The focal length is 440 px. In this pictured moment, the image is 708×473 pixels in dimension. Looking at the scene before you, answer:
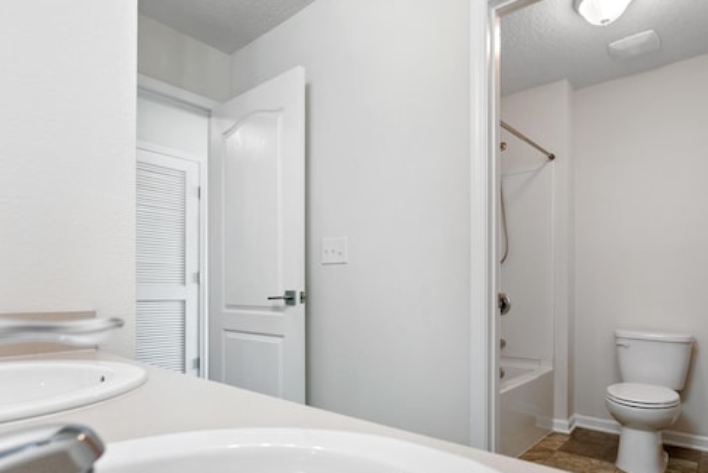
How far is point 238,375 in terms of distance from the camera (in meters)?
2.34

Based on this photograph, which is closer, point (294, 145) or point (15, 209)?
point (15, 209)

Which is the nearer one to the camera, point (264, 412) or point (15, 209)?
point (264, 412)

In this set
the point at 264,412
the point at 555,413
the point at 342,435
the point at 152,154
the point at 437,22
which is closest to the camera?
the point at 342,435

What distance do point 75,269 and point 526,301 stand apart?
2533mm

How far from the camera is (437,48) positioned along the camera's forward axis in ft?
5.45

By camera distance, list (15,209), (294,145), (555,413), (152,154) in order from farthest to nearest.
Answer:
(152,154) → (555,413) → (294,145) → (15,209)

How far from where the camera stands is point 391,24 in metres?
1.82

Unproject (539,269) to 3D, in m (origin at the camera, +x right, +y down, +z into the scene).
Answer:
(1.22, 0.22, 2.77)

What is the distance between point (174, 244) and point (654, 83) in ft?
10.8

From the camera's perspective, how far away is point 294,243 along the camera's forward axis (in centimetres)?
204

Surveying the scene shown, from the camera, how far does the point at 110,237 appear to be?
1106mm

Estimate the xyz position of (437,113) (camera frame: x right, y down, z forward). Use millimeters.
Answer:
(319, -465, 1647)

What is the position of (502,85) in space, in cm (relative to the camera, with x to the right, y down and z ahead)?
(98, -99, 281)

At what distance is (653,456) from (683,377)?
523mm

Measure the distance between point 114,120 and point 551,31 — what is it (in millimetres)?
2082

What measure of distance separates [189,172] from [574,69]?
268 cm

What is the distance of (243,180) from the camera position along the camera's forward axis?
2.36 meters

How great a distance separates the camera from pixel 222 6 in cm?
225

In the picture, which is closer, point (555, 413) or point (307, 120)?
point (307, 120)

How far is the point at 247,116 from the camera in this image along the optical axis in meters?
2.34

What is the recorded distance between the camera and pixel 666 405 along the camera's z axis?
1906 mm

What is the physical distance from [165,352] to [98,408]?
270 cm
